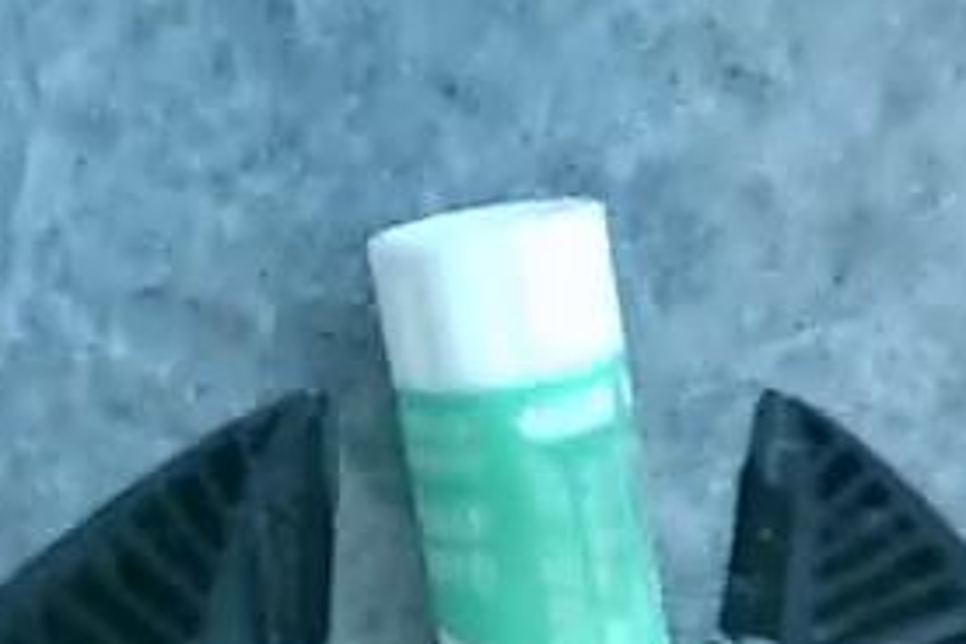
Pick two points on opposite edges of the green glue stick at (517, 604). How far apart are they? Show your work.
Physical size ≈ 1.9 cm
Edges: (434, 618), (658, 581)
Size in pixels = sqrt((658 - 434)^2 + (618 - 581)^2) = 227 px
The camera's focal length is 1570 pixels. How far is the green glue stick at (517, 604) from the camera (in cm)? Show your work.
Distance from the camera = focal length * physical size / size in pixels = 1570 * 1.9 / 227 = 13.1 cm
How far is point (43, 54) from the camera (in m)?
0.14
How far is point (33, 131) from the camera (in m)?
0.14
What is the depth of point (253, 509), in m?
0.11
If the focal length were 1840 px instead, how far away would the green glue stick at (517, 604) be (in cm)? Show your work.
Distance from the camera = focal length * physical size / size in pixels = 1840 * 1.9 / 227 = 15.4 cm
